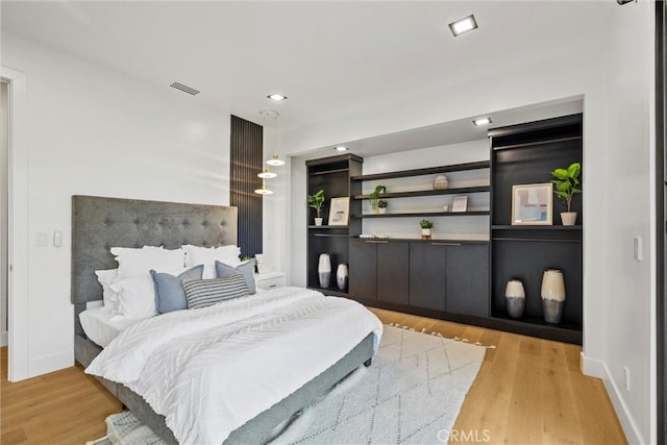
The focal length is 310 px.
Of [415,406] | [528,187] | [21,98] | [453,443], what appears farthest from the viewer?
[528,187]

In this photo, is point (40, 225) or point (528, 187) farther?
point (528, 187)

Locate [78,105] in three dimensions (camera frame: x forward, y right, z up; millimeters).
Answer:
(2766, -2297, 1052)

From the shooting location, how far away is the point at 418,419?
1901mm

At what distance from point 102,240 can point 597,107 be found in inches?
176

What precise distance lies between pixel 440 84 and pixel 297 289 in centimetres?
259

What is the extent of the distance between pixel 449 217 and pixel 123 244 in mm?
3827

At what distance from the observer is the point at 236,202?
165 inches

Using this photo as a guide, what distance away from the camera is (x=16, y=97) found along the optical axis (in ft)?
7.95

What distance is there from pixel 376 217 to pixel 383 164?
837mm

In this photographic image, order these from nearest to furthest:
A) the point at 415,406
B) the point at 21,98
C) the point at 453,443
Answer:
the point at 453,443 < the point at 415,406 < the point at 21,98

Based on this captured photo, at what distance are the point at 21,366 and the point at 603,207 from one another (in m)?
4.87

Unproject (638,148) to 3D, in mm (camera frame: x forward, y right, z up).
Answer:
(1692, 1681, 408)

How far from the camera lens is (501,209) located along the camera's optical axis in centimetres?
377

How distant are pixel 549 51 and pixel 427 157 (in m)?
1.89

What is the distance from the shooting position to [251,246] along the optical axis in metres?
4.45

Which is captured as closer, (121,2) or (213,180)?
(121,2)

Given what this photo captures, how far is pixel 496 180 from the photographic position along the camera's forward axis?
3.80 metres

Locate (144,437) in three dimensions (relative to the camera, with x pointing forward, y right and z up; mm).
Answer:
(1725, -1063, -1207)

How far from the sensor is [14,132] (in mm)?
2418

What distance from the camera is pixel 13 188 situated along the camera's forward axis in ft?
7.95

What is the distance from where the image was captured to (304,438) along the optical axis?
5.65ft

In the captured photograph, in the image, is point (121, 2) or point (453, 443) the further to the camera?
point (121, 2)
